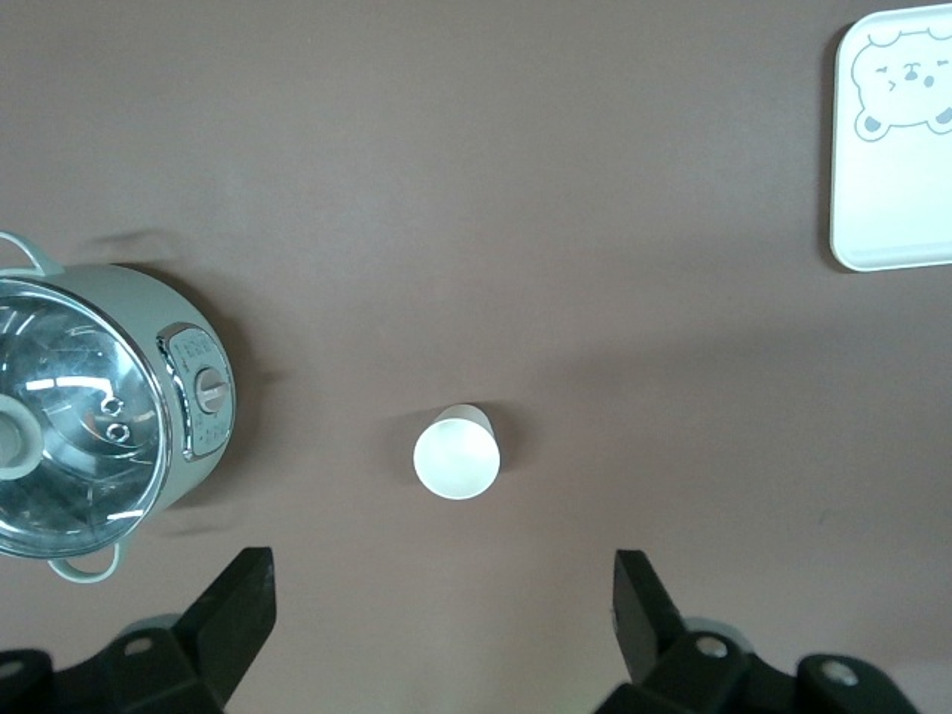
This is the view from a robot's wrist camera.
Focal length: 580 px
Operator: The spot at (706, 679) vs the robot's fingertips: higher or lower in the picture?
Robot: lower
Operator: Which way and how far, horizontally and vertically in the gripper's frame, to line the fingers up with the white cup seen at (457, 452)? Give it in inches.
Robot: 0.4 inches left and 1.8 inches down
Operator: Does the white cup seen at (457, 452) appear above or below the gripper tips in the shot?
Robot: above
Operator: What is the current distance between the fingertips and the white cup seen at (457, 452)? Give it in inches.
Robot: around 13.3 inches
